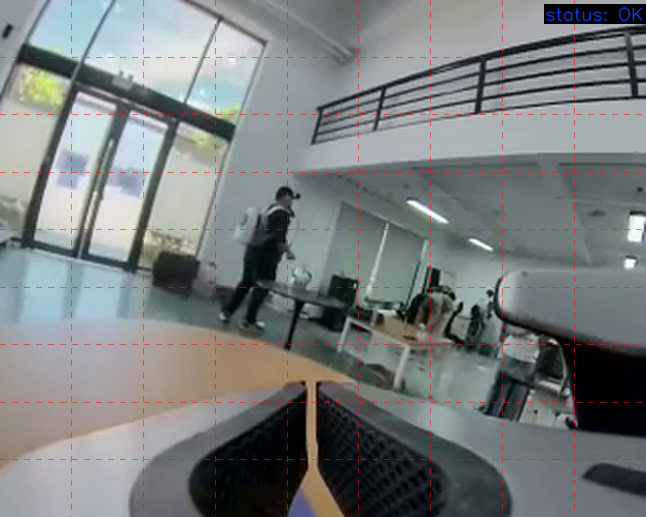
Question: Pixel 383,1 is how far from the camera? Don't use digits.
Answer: three hundred sixty-one centimetres

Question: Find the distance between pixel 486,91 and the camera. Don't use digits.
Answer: two hundred fifty-four centimetres

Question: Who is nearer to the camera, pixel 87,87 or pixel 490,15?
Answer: pixel 490,15

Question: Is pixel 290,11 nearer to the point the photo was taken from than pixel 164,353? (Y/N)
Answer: N

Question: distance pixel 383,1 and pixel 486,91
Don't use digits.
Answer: two hundred fifty-four centimetres

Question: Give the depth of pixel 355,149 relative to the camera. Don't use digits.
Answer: three hundred sixty-one centimetres

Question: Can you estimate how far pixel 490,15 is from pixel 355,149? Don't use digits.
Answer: two hundred nineteen centimetres

